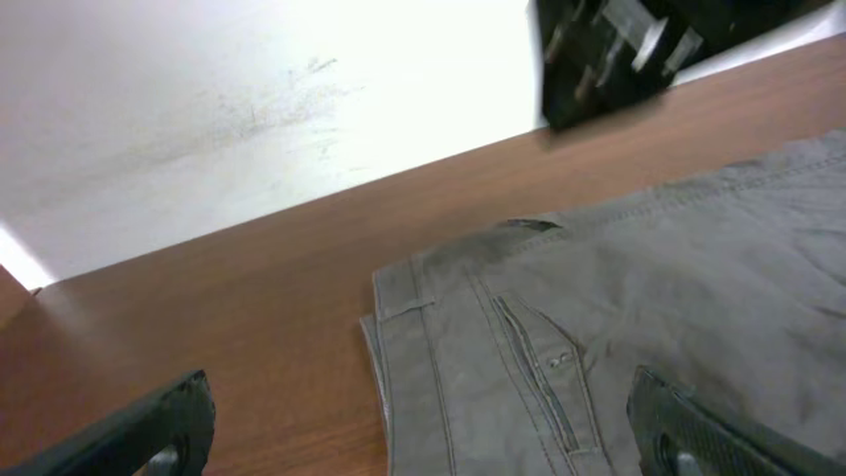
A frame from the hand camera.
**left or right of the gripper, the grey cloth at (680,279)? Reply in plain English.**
Right!

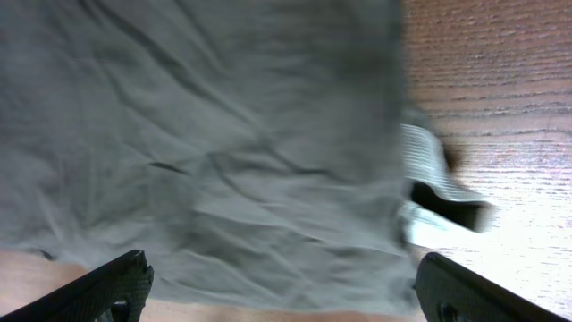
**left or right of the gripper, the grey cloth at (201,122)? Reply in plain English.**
Left!

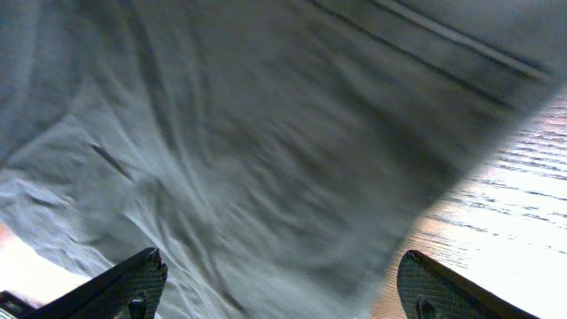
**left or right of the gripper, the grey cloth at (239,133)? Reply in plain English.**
Left!

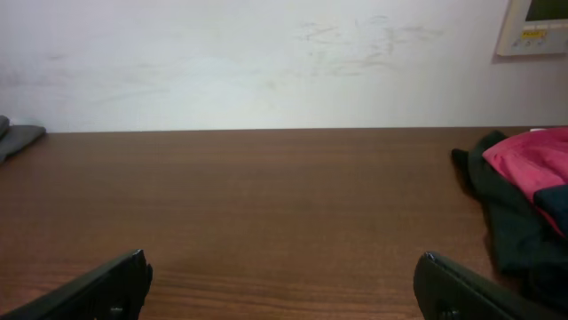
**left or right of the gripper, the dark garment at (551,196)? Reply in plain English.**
Right!

